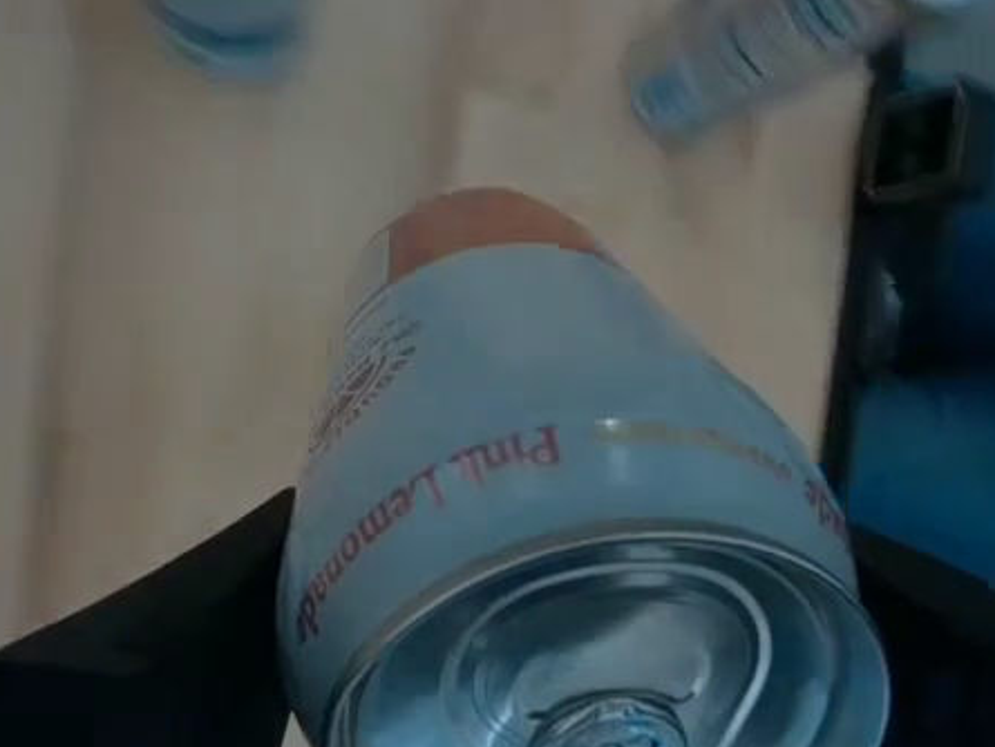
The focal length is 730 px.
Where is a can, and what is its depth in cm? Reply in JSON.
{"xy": [580, 634], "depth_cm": 6.9}
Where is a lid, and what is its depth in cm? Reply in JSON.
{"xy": [633, 669], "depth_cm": 7.1}
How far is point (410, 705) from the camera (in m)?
0.068
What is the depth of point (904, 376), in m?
0.372
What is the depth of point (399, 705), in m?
0.067
